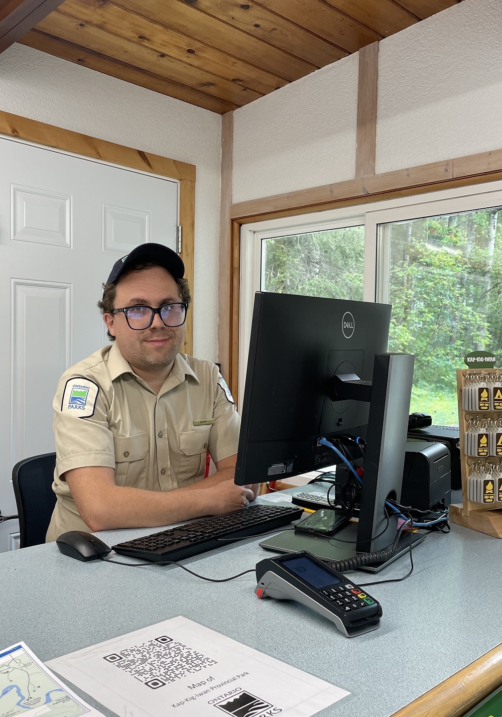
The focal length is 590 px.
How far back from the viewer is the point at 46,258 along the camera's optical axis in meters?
2.47

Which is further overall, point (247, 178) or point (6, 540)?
point (247, 178)

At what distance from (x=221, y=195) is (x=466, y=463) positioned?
2.20 metres

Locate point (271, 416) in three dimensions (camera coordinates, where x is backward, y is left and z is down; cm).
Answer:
(-113, -4, 11)

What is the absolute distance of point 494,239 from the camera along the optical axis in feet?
7.16

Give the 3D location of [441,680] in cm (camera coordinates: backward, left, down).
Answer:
(-73, -23, 40)

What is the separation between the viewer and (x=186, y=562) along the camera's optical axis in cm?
115

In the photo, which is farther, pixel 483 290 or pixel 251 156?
pixel 251 156

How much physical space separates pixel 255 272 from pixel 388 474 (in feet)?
6.85

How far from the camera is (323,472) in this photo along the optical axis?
260 cm

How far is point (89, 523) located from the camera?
1.39 m

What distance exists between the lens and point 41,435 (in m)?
2.47

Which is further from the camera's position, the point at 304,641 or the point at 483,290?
the point at 483,290

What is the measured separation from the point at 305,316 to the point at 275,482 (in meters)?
1.73

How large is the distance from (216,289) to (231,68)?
1.09 m

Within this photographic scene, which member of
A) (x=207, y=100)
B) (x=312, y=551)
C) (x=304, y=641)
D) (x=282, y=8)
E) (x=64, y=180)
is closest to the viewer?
(x=304, y=641)

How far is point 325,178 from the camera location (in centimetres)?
264

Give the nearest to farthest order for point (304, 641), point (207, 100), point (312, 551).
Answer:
point (304, 641) < point (312, 551) < point (207, 100)

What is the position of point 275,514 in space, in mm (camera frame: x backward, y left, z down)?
(-1412, -58, 373)

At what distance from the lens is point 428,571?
1.12 meters

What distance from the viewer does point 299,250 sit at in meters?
2.97

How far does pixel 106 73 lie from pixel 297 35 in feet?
2.89

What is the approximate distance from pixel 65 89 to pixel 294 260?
51.0 inches
